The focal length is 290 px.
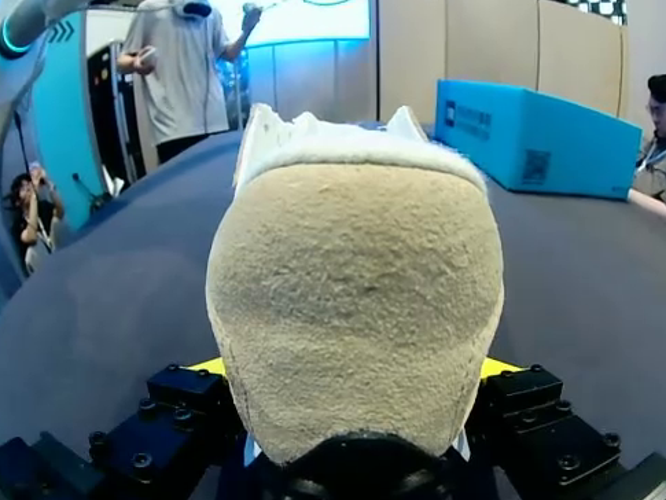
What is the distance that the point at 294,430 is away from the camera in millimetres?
55

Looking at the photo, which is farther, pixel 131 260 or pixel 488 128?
pixel 488 128

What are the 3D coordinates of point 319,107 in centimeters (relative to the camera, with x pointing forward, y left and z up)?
(184.8, 10.9, 98.9)

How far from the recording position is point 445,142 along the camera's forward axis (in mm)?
551

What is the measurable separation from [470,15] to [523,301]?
2.42 meters

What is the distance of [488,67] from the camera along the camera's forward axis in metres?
1.68

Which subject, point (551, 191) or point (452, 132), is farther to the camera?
point (452, 132)

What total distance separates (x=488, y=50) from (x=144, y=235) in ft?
8.02

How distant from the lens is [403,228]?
49 mm

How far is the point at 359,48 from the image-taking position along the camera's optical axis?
5.037ft

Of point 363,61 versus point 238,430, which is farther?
point 363,61

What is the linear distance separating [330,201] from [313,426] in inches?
1.84

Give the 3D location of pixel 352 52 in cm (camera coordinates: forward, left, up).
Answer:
(156.0, -10.0, 127.6)

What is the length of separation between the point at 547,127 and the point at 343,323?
388 millimetres

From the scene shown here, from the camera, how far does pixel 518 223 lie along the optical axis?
0.26 meters

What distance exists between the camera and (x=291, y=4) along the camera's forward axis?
4.202 ft

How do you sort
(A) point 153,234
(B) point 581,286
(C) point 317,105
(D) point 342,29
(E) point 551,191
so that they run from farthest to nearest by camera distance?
(C) point 317,105 > (D) point 342,29 > (E) point 551,191 > (A) point 153,234 > (B) point 581,286

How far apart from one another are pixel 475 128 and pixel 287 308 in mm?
477

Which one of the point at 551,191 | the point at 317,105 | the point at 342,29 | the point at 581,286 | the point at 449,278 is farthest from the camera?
the point at 317,105

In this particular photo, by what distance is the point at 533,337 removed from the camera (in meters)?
0.14

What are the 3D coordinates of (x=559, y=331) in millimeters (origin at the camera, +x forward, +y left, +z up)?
(138, -144, -54)

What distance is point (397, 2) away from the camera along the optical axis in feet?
4.41

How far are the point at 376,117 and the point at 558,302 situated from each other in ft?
6.10
